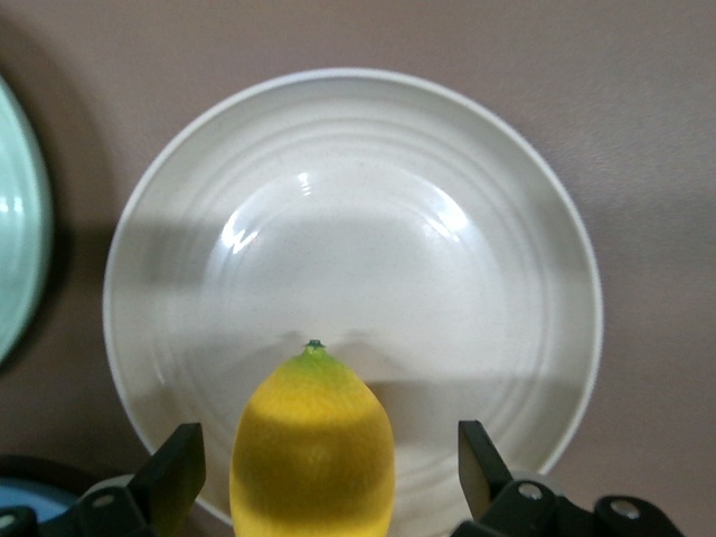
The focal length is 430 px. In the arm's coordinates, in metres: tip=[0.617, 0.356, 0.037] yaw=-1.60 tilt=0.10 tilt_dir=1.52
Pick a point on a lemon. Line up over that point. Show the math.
Lemon: pixel (314, 449)
Spot straight below the gripper: (332, 427)
Error right in the picture ≈ -0.002 m
Error up in the picture ≈ 0.006 m, ignoring height (the point only appears below the landing spot because of the viewpoint)
Picture right, in the arm's axes = (cos(yaw), sin(yaw)) = (cos(-1.60), sin(-1.60)) = (-0.029, -1.000)
Picture up, in the arm's axes = (-sin(yaw), cos(yaw)) = (1.000, -0.029)
Move = error right × picture right + error up × picture up = -0.002 × (-0.029, -1.000) + 0.006 × (1.000, -0.029) = (0.006, 0.002) m
Target = tip + move = (0.617, 0.356) + (0.006, 0.002) = (0.623, 0.358) m
Length of the move = √(0.006² + 0.002²) = 0.006 m
Already lined up (within 0.02 m)? 0.006 < 0.02, so yes
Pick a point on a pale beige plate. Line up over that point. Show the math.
Pale beige plate: pixel (369, 257)
Spot straight below the gripper: (332, 427)
Error right in the picture ≈ 0.012 m
Error up in the picture ≈ 0.062 m
Picture right, in the arm's axes = (cos(yaw), sin(yaw)) = (cos(-1.60), sin(-1.60)) = (-0.029, -1.000)
Picture up, in the arm's axes = (-sin(yaw), cos(yaw)) = (1.000, -0.029)
Move = error right × picture right + error up × picture up = 0.012 × (-0.029, -1.000) + 0.062 × (1.000, -0.029) = (0.062, -0.014) m
Target = tip + move = (0.617, 0.356) + (0.062, -0.014) = (0.679, 0.342) m
Length of the move = √(0.062² + (-0.014)²) = 0.064 m
Already lined up (within 0.02 m)? 0.064 ≥ 0.02, so no
